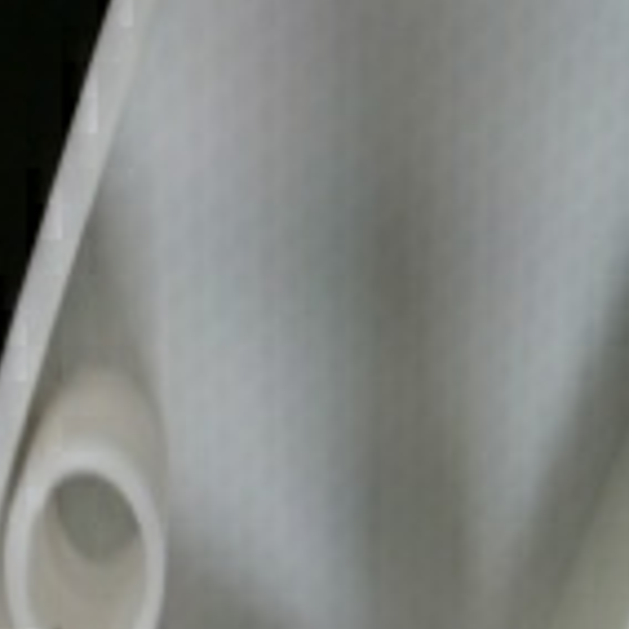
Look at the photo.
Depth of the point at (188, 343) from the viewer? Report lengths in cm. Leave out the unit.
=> 17.0
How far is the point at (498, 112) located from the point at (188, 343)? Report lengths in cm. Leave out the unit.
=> 8.2
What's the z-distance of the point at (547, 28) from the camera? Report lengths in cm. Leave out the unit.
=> 17.1
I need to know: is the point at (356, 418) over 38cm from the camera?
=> No
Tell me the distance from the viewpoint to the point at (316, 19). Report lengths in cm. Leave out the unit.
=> 16.3
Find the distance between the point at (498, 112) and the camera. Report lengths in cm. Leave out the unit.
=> 17.3
